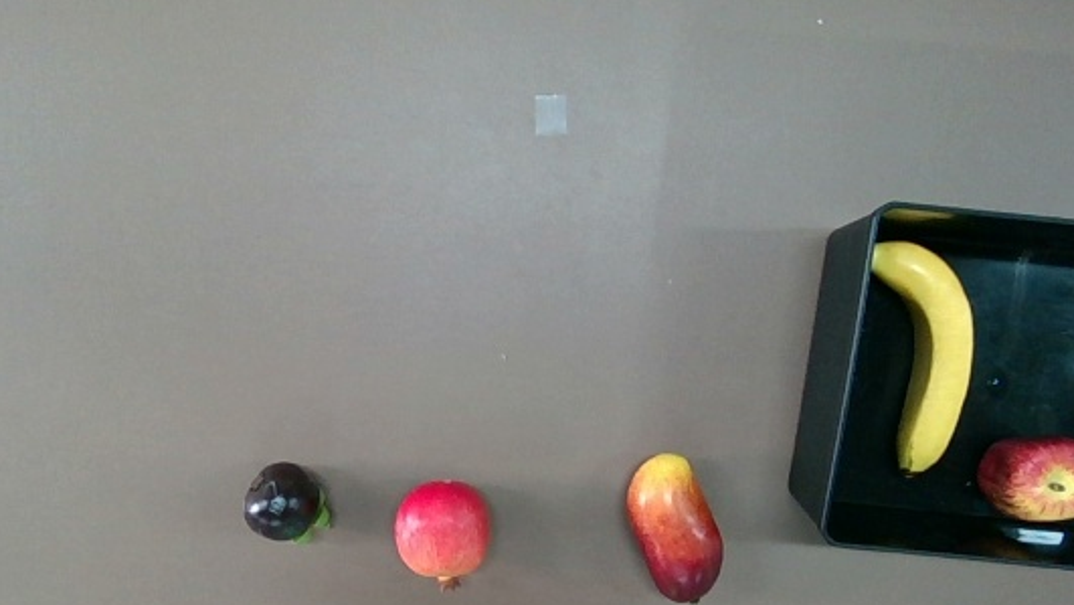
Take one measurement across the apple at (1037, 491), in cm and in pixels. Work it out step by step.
Real span ≈ 6.3 cm
Edges: (1037, 438), (1037, 521)
Span in the image = 521 − 438 = 83 px
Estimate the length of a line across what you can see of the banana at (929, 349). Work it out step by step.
Real span ≈ 16.1 cm
Edges: (915, 244), (943, 451)
Span in the image = √((943 − 915)² + (451 − 244)²) = 209 px
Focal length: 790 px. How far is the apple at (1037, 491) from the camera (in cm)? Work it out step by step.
Depth = focal length × real span / span in the image = 790 × 6.3 / 83 = 60.0 cm
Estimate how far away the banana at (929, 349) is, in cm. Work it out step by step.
Depth = focal length × real span / span in the image = 790 × 16.1 / 209 = 60.9 cm
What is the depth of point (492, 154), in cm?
61.6
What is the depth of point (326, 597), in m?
0.68
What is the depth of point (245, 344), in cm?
64.8
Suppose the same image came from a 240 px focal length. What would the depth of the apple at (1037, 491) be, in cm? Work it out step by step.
Depth = focal length × real span / span in the image = 240 × 6.3 / 83 = 18.2 cm
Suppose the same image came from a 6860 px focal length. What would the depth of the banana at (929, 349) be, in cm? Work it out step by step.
Depth = focal length × real span / span in the image = 6860 × 16.1 / 209 = 528.4 cm
